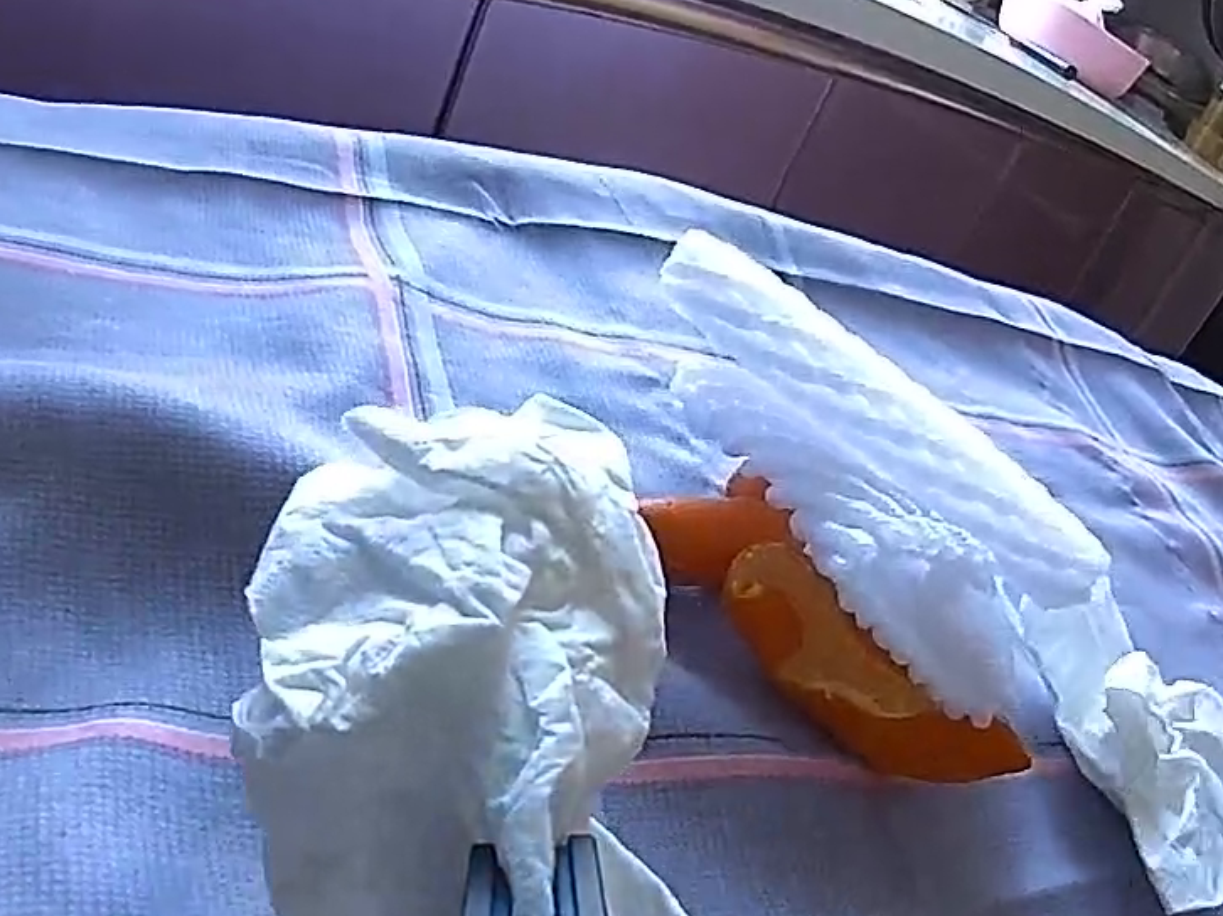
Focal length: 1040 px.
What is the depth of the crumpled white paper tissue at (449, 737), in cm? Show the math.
Physical size: about 5.1 cm
Endpoints: (245, 776), (650, 700)
Size in pixels = sqrt((650 - 245)^2 + (776 - 700)^2) = 412 px
Depth = focal length * physical size / size in pixels = 1040 * 5.1 / 412 = 12.9 cm
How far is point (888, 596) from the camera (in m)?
0.179
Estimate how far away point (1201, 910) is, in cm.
22.1
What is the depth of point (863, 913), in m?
0.185
